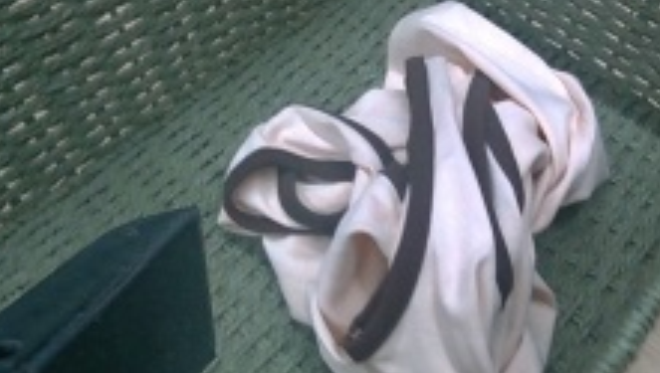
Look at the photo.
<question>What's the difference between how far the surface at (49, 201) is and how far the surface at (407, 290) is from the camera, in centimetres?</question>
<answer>11.2cm behind.</answer>
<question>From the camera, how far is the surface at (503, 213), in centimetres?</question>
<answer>23.4cm from the camera.</answer>
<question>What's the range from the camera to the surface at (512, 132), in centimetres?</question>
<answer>The depth is 26.4cm.</answer>
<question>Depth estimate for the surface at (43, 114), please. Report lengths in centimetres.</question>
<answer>Roughly 31.1cm from the viewpoint.</answer>
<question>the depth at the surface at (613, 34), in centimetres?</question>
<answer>33.1cm, roughly.</answer>
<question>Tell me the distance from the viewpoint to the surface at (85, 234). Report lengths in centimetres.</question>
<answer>Roughly 32.9cm from the viewpoint.</answer>
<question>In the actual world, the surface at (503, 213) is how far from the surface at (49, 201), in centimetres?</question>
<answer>They're about 22.1cm apart.</answer>
